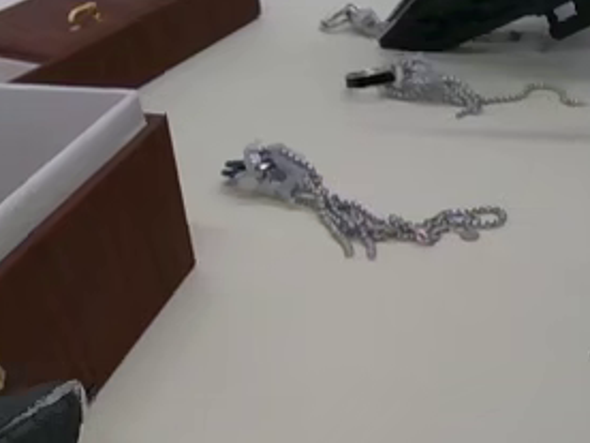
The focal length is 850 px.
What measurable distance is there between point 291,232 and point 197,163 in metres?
0.065

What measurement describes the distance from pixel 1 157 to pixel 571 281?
173mm

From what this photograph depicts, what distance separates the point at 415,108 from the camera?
0.350 m

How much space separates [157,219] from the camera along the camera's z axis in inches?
9.59

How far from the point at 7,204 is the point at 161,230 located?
6.3cm

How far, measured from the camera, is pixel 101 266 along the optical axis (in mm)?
219

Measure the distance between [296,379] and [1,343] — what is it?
73mm

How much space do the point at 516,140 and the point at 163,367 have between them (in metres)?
0.163

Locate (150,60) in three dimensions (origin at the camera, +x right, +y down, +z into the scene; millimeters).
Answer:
(-67, -73, 401)

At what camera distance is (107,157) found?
223 millimetres

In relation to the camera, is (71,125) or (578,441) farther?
(71,125)

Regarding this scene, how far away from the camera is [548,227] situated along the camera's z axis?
0.265 m

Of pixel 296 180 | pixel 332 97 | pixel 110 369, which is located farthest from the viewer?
pixel 332 97

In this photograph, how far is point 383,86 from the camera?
366mm

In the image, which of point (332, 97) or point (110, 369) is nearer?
point (110, 369)

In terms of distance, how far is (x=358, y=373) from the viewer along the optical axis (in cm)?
21.5

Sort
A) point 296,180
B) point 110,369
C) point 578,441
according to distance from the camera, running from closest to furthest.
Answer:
point 578,441 < point 110,369 < point 296,180

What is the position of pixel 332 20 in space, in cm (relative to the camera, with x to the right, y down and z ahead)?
(1.9, -10.0, 44.1)

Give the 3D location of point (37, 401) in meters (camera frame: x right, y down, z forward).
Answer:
(-0.027, 0.018, 0.086)

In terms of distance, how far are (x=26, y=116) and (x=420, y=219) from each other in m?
0.125

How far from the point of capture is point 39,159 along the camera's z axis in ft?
0.832

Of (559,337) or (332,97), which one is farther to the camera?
(332,97)

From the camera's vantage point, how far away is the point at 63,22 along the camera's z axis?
0.394 metres
